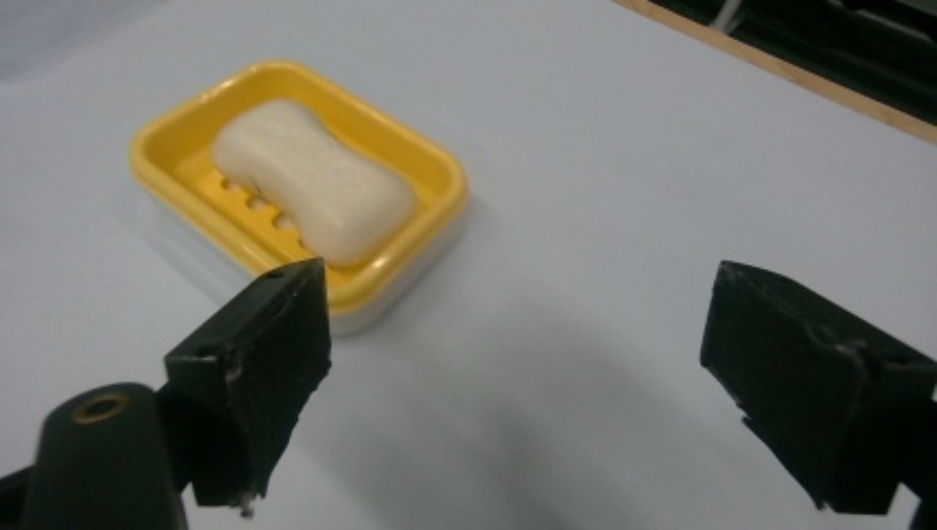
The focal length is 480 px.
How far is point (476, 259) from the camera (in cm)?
22.9
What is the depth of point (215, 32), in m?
0.303
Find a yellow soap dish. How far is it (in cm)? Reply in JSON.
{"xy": [173, 144], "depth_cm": 21.4}
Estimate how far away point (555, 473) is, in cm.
18.1
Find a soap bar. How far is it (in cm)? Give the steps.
Pixel: (345, 202)
Edge pixels: (283, 211), (340, 144)
Apparent span = sqrt((340 - 283)^2 + (211 - 144)^2) = 88 px
Actual span ≈ 3.7 cm
Depth = focal length * actual span / apparent span = 480 * 3.7 / 88 = 20.2 cm
